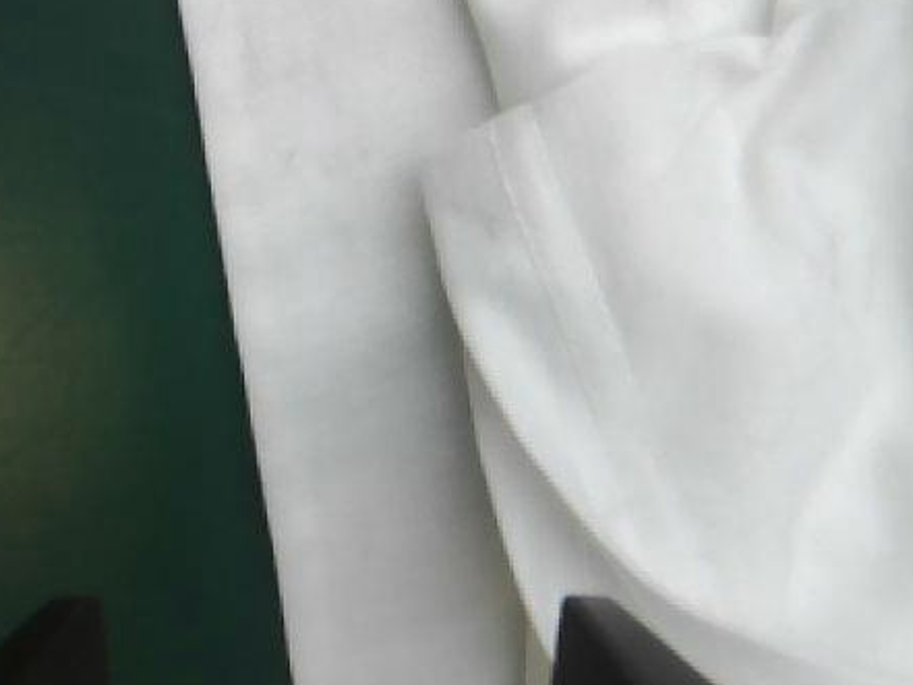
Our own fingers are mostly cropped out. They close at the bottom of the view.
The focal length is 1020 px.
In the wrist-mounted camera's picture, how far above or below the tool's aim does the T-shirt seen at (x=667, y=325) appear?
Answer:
That's 27 mm up, gripper frame.
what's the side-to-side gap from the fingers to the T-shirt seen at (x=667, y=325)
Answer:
From here, 51 mm right.
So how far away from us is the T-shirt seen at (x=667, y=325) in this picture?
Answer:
It's 156 mm away.
